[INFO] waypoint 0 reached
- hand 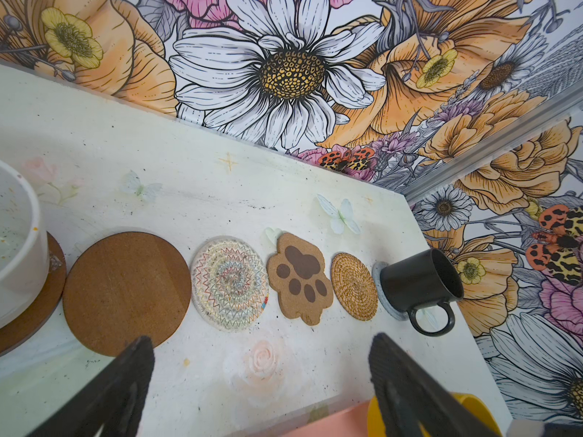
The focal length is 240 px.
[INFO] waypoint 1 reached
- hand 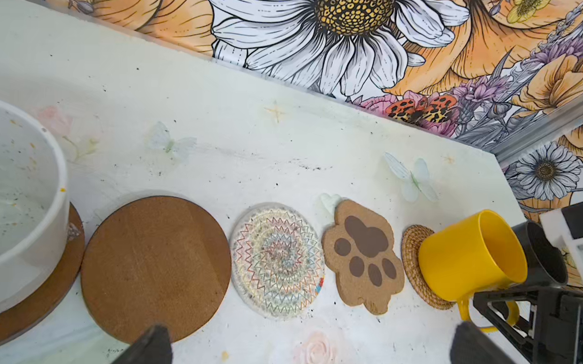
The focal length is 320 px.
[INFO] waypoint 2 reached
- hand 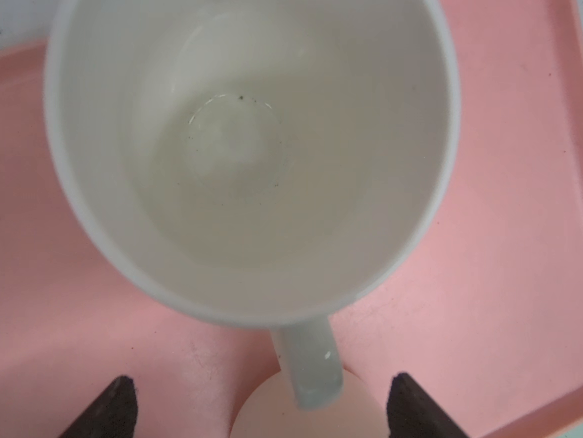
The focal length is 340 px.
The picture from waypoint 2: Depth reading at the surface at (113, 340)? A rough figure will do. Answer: roughly 6 in
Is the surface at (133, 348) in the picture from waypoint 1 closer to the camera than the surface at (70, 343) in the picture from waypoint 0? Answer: yes
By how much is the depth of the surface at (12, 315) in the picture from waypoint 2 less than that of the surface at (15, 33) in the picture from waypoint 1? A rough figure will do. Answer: 6 in
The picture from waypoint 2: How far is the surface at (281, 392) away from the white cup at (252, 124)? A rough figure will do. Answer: roughly 5 in
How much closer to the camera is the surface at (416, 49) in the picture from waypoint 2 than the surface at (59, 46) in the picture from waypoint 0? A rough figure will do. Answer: 7 in
